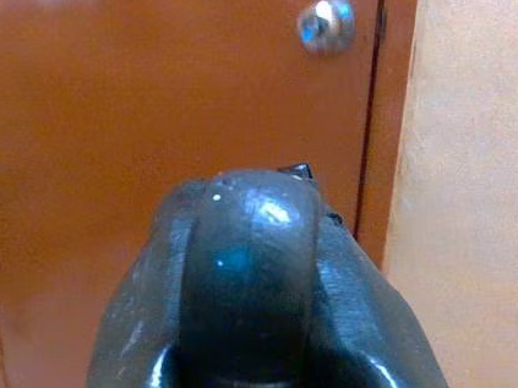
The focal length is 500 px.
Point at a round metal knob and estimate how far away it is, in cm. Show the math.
Location: (323, 23)
Edges: (296, 23), (353, 23)
Size in pixels = 353 - 296 = 57 px
Actual size ≈ 6.4 cm
Distance from the camera = focal length * actual size / size in pixels = 500 * 6.4 / 57 = 56.1 cm
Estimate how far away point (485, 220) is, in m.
0.540
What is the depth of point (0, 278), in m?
1.023
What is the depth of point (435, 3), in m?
0.512
